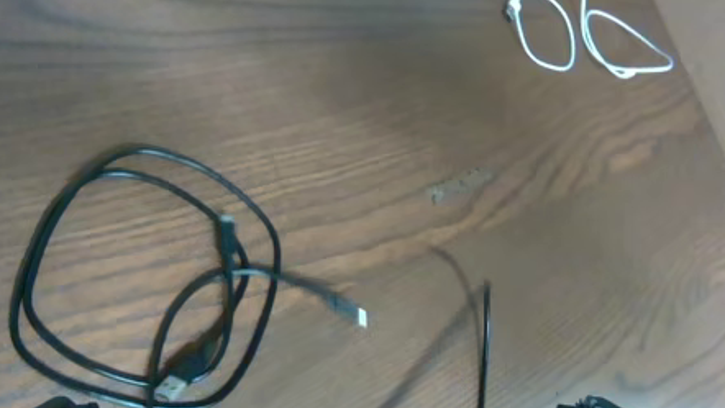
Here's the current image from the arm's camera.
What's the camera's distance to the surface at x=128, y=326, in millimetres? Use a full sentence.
In this image, the depth of the surface at x=128, y=326 is roughly 304 mm.
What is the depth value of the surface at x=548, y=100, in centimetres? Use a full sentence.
The camera sees the surface at x=548, y=100 at a depth of 59.5 cm.
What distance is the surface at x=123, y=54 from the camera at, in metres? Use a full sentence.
From the lens, the surface at x=123, y=54 is about 0.354 m away.
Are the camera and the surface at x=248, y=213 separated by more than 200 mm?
yes
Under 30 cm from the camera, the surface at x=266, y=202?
no
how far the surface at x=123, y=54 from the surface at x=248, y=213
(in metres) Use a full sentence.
The real-world distance between the surface at x=123, y=54 and the surface at x=248, y=213 is approximately 0.134 m.
